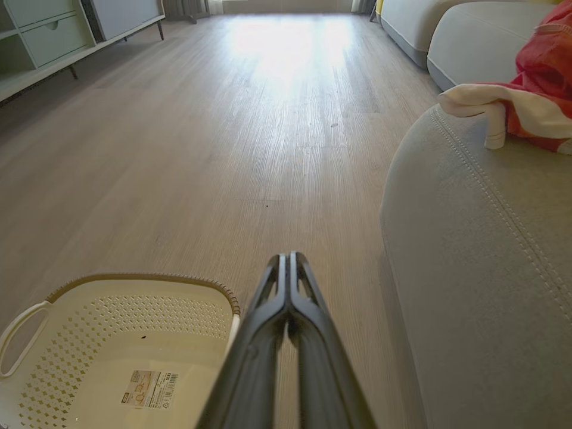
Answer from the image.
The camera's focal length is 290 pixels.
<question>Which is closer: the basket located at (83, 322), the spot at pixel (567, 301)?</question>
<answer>spot at pixel (567, 301)</answer>
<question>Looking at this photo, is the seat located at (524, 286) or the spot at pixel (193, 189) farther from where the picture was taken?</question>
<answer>spot at pixel (193, 189)</answer>
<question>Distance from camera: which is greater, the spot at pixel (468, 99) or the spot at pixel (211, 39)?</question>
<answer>spot at pixel (211, 39)</answer>
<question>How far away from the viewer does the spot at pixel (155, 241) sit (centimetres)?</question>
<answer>72.0</answer>
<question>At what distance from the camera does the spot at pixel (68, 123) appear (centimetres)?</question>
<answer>125.5</answer>
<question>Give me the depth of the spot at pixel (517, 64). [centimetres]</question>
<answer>26.6</answer>
